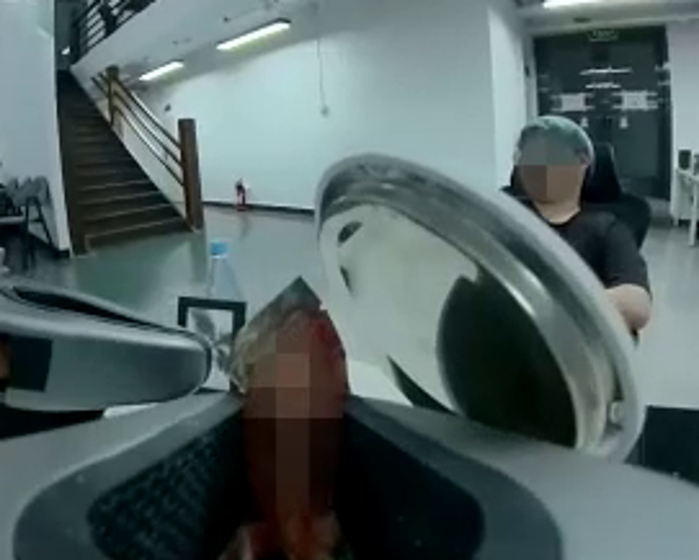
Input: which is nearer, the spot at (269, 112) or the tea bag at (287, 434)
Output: It looks like the tea bag at (287, 434) is nearer.
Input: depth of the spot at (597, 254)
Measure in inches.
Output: That's 36.1 in.
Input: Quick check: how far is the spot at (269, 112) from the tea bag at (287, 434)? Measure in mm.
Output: Around 5093 mm, point to point.
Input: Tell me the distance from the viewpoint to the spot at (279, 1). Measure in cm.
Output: The depth is 363.9 cm.
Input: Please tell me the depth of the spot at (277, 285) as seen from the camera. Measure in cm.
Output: About 312.8 cm from the camera.
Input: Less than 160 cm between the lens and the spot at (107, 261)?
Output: no
